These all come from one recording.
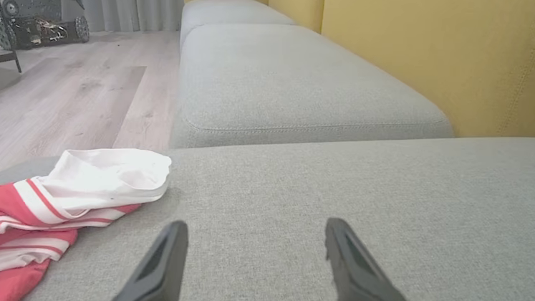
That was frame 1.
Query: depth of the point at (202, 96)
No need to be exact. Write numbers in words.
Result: Seventy-three centimetres
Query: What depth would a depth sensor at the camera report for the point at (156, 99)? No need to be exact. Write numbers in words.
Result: One hundred seventy-nine centimetres
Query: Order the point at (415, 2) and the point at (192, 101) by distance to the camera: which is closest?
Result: The point at (192, 101)
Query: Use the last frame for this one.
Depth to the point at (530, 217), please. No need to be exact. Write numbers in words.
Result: Thirty-three centimetres
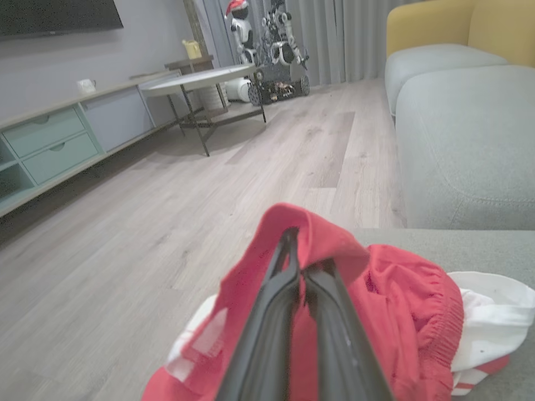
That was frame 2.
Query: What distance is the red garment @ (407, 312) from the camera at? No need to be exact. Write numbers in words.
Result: Sixteen centimetres
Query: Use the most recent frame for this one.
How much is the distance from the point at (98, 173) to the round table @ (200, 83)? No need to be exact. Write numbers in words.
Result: One hundred three centimetres
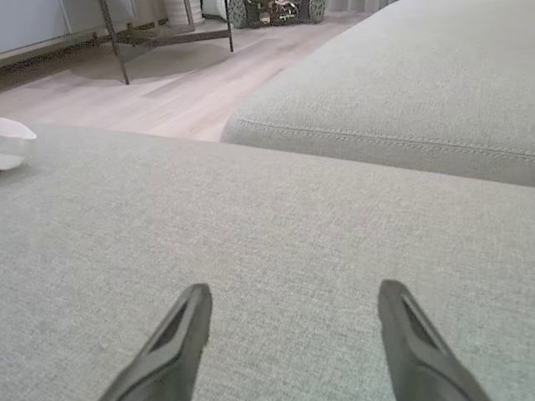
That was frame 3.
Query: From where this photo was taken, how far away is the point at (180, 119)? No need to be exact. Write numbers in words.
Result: One hundred fifty-nine centimetres
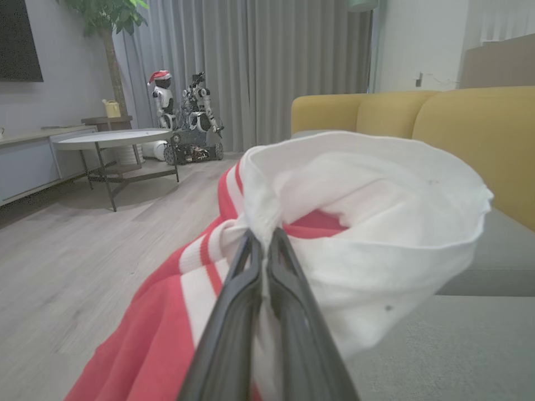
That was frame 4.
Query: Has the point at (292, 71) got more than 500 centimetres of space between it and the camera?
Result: No
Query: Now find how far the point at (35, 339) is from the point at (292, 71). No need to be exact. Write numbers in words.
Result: Three hundred fifty-three centimetres
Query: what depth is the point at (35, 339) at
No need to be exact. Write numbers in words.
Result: Seventy-nine centimetres
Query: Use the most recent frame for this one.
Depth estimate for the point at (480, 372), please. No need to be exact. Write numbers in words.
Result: Twenty-seven centimetres
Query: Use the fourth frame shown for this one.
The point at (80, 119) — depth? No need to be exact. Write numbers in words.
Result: Two hundred sixty-nine centimetres
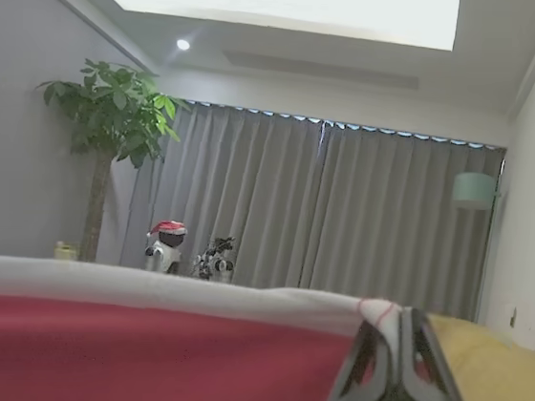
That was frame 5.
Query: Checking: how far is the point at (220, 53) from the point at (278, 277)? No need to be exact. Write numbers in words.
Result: One hundred eighty-nine centimetres
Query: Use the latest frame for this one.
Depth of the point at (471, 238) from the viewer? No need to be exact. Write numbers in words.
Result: Three hundred fifty-nine centimetres
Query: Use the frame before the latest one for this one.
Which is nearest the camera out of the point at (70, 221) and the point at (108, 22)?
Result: The point at (70, 221)
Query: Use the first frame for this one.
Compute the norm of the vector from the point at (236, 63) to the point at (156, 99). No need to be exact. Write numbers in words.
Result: One hundred centimetres
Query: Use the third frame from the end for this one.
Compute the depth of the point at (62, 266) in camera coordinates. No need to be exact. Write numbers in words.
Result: Twenty-two centimetres
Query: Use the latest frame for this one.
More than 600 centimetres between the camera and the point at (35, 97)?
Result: No
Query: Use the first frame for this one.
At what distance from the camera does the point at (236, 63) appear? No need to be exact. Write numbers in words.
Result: Ninety-one centimetres
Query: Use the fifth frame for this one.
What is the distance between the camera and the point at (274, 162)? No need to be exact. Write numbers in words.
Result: Four hundred twenty-five centimetres
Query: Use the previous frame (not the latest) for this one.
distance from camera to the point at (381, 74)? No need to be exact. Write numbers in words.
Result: Two hundred eighty-nine centimetres
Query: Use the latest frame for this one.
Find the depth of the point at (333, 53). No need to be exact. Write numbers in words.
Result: Three hundred seventy-four centimetres
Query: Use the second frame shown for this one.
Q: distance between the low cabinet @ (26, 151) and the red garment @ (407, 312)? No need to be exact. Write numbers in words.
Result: One hundred eighty-eight centimetres
